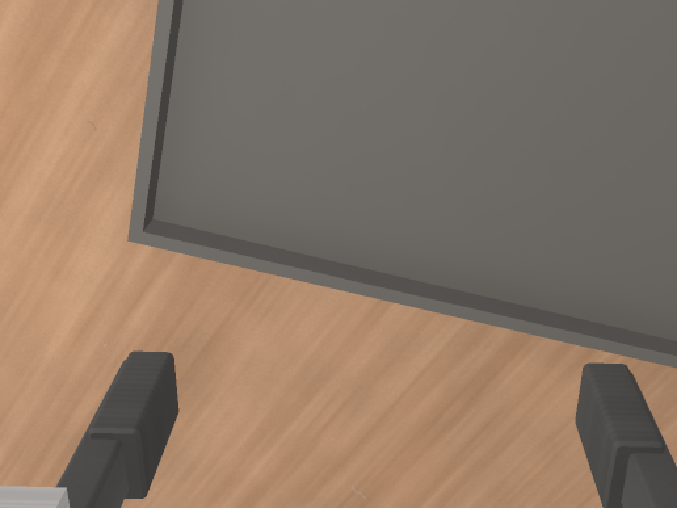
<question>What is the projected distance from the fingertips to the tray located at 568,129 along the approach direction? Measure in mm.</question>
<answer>Roughly 128 millimeters</answer>
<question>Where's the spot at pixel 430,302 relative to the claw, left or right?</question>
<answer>Right</answer>
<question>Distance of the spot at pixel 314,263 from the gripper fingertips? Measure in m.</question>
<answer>Roughly 0.133 meters</answer>
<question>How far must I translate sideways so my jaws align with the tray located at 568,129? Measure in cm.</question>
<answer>5.5 centimeters right</answer>
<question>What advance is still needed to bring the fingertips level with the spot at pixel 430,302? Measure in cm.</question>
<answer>Roughly 11.8 centimeters</answer>
